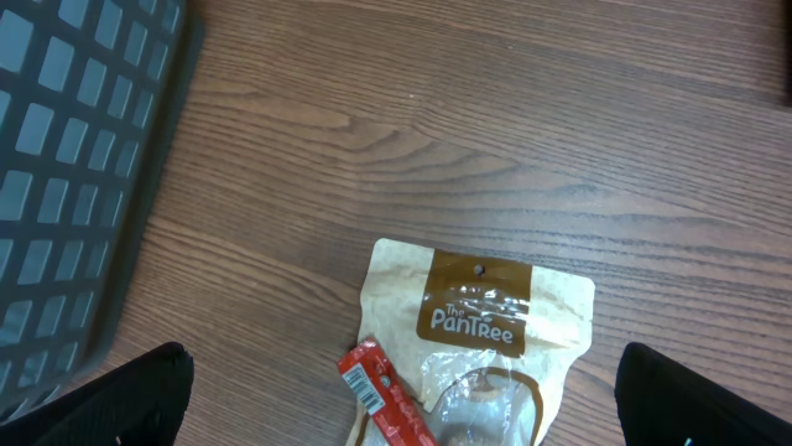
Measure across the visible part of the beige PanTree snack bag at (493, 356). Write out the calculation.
Real size ≈ 14.5 cm
Edge pixels: (359, 333), (567, 369)
Apparent size = √((567 - 359)² + (369 - 333)²) = 211 px
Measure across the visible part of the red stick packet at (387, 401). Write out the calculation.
Real size ≈ 2.9 cm
Edge pixels: (369, 414), (404, 390)
Apparent size = √((404 - 369)² + (414 - 390)²) = 42 px
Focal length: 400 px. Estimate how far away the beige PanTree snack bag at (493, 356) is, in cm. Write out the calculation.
Depth = focal length × real size / apparent size = 400 × 14.5 / 211 = 27.5 cm
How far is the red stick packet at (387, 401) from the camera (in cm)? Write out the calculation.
Depth = focal length × real size / apparent size = 400 × 2.9 / 42 = 27.6 cm
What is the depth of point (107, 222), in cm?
27.6
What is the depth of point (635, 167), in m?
0.280
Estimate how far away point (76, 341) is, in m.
0.277
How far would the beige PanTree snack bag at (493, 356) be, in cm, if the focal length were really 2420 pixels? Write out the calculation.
Depth = focal length × real size / apparent size = 2420 × 14.5 / 211 = 166.3 cm
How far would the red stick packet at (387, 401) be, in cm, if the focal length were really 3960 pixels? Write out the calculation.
Depth = focal length × real size / apparent size = 3960 × 2.9 / 42 = 273.4 cm
